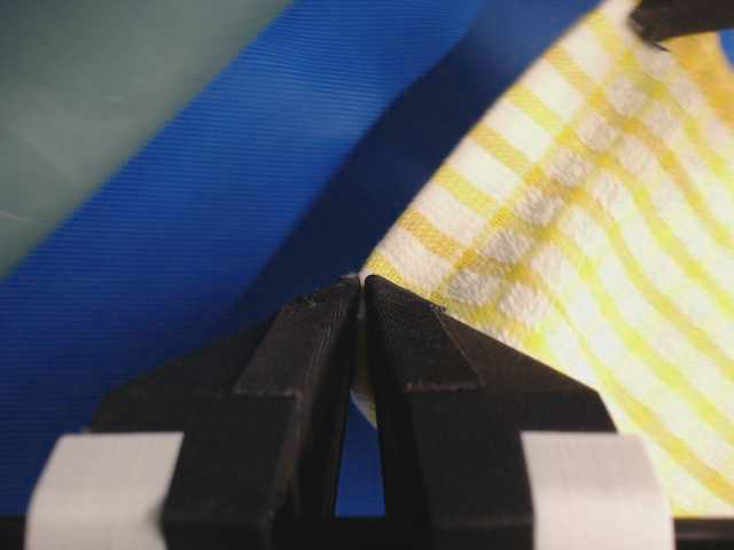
point <422, 149> distance to camera - 8.0 inches
point <274, 110> z distance from camera - 7.6 inches
point <86, 300> distance to camera - 6.8 inches
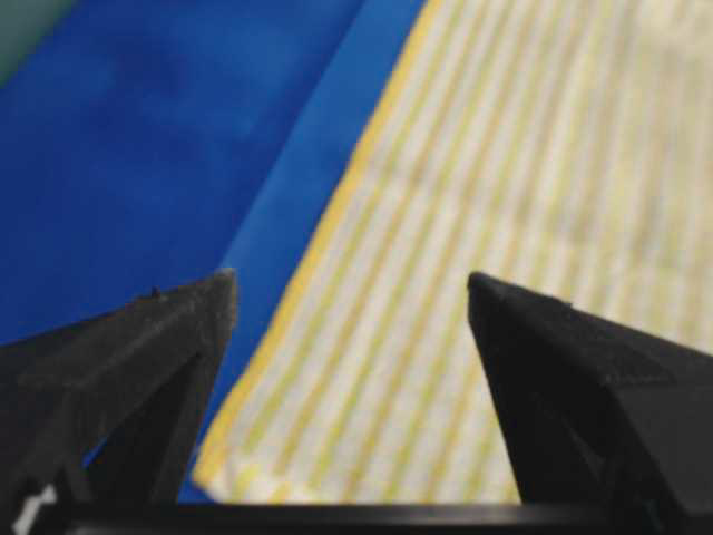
point <689, 334> distance to camera - 11.3 inches
point <120, 302> z distance from camera - 11.6 inches
point <326, 146> distance to camera - 13.3 inches
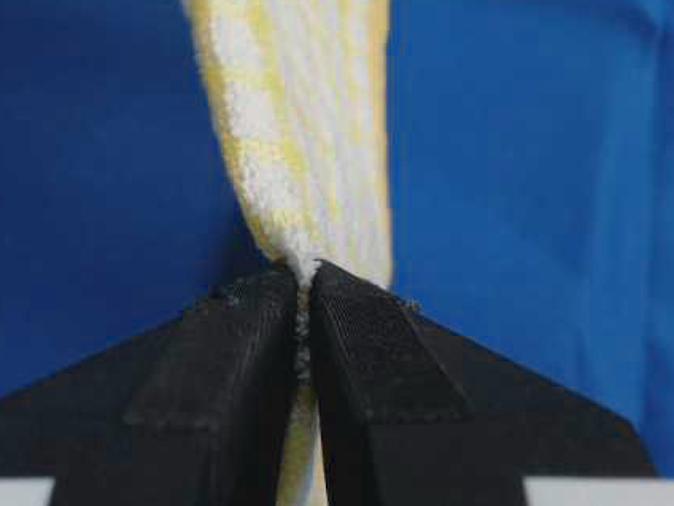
point <65, 75> distance to camera - 11.3 inches
point <56, 182> z distance from camera - 11.1 inches
point <137, 88> distance to camera - 11.4 inches
